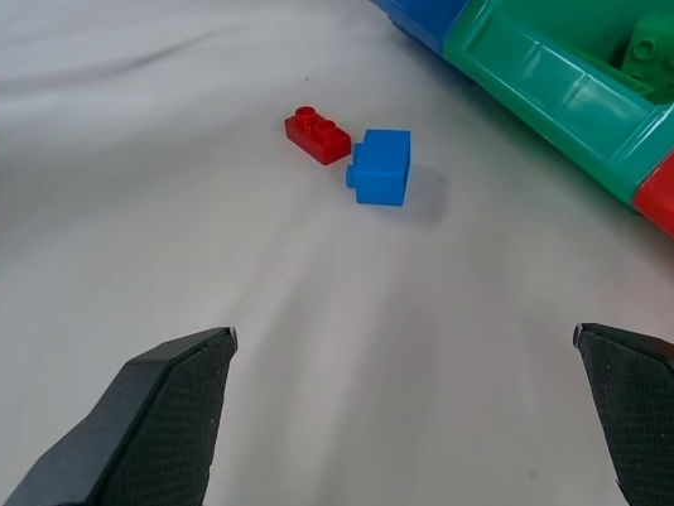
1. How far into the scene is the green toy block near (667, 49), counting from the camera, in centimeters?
around 23.2 centimeters
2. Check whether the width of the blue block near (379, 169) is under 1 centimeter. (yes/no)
no
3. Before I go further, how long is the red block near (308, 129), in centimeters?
around 3.0 centimeters
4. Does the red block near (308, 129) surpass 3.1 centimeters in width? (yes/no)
no
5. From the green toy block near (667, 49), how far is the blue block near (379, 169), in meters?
around 0.154 meters
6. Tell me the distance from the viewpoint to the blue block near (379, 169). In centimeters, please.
around 19.9 centimeters
